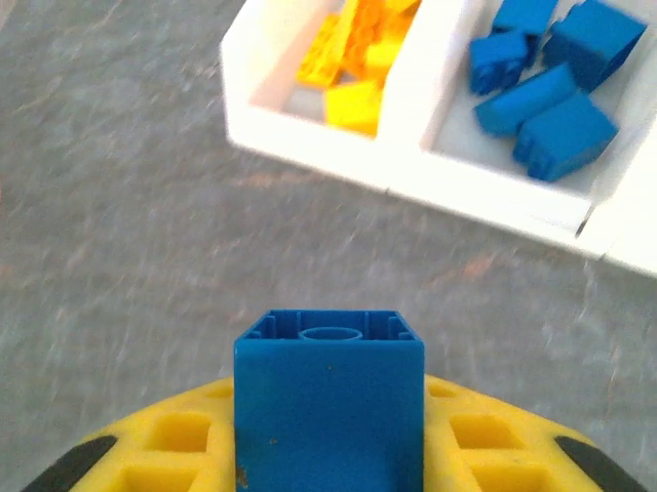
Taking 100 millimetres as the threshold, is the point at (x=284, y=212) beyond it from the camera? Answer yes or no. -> yes
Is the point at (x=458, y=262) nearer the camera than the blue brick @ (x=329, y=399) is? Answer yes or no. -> no
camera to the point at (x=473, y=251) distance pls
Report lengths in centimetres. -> Depth: 24.9 centimetres.
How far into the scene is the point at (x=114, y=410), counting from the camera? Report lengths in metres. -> 0.273 metres.
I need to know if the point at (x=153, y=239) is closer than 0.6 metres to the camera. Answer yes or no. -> yes
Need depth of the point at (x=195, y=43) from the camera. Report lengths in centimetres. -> It's about 36.6 centimetres away.
